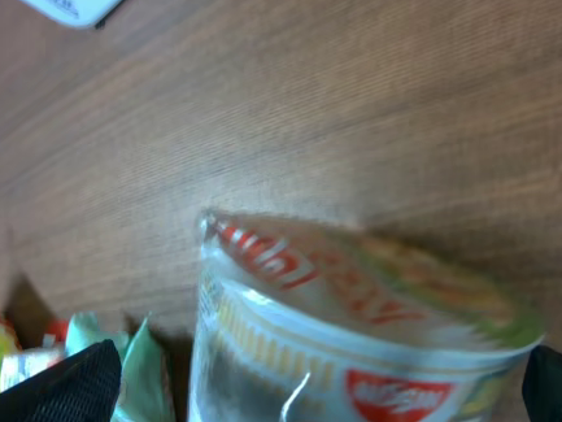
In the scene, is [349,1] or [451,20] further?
[349,1]

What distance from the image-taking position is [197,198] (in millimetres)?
232

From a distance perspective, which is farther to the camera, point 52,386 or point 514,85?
point 514,85

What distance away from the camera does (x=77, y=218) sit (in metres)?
0.30

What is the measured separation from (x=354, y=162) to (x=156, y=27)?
173 millimetres

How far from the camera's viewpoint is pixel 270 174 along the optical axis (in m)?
0.20

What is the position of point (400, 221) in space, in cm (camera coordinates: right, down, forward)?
(4.8, 0.4, 16.4)

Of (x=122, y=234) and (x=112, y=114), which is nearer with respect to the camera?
(x=122, y=234)

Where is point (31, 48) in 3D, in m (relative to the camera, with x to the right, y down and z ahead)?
(-0.204, -0.134, 0.366)

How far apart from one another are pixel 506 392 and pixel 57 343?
26.4 cm

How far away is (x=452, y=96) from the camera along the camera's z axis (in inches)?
6.23

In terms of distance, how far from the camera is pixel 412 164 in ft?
0.54

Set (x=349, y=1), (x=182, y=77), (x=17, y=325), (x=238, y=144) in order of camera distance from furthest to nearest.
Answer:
(x=17, y=325), (x=182, y=77), (x=238, y=144), (x=349, y=1)

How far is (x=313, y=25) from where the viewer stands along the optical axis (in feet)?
0.66

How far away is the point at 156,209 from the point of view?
250mm

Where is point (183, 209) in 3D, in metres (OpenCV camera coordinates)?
(-0.052, -0.001, 0.237)

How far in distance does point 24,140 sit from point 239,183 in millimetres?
232

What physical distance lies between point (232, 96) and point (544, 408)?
0.19 m

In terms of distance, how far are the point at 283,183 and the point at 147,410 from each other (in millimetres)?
118

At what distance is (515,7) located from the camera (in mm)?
148

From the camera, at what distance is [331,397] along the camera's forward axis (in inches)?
3.83

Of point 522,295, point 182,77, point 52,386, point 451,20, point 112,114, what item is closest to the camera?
point 52,386

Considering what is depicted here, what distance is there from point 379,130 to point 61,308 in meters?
0.24
